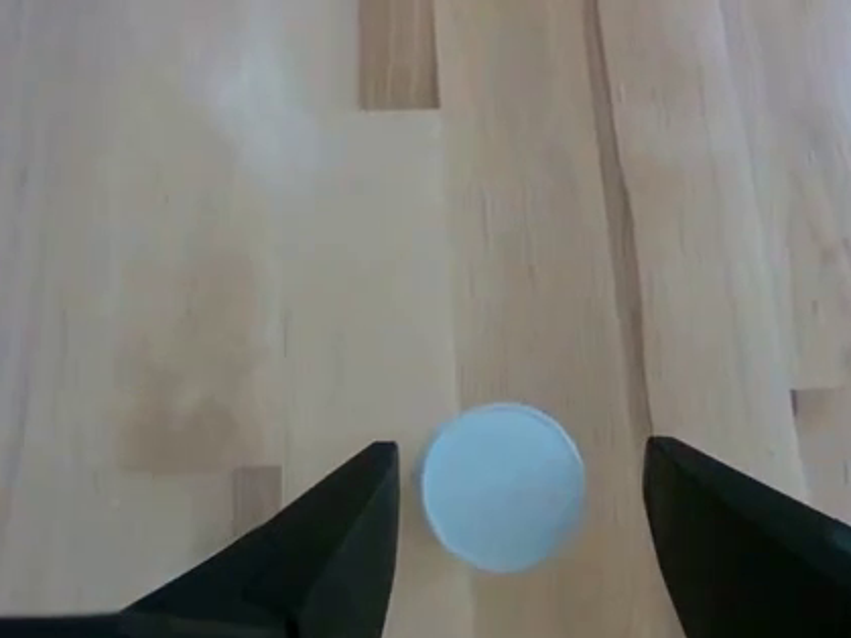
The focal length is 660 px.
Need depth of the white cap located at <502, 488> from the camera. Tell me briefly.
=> The white cap located at <502, 488> sits about 10.2 cm away.
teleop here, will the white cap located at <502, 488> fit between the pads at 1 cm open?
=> no
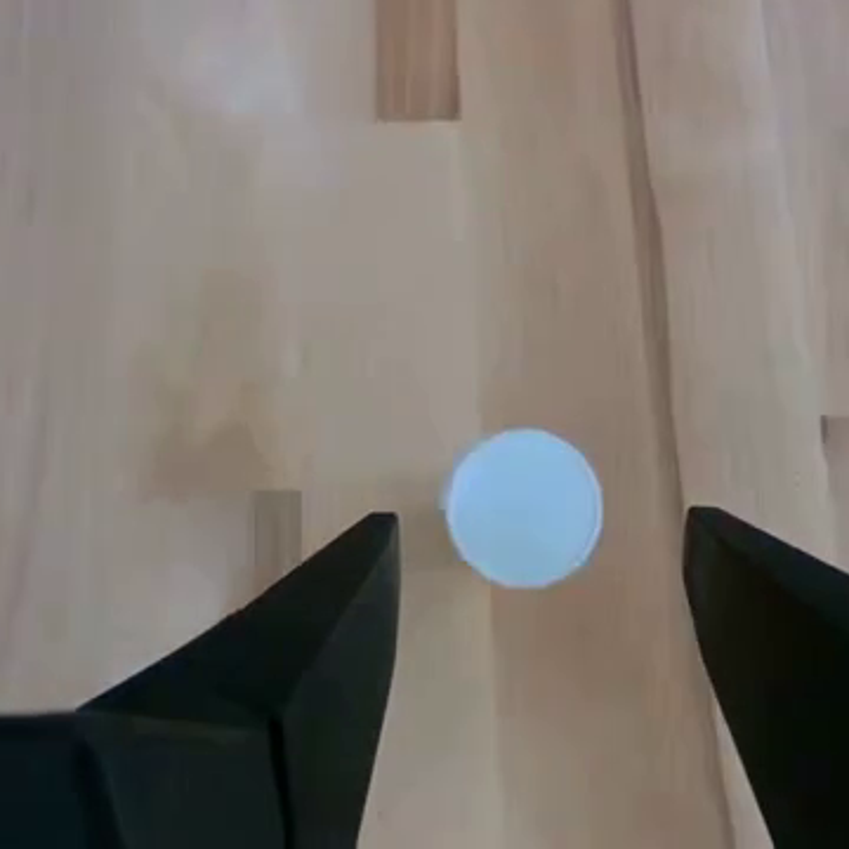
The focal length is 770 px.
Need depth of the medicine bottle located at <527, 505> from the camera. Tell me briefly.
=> The medicine bottle located at <527, 505> sits about 12.9 cm away.
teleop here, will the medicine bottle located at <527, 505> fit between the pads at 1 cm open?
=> no
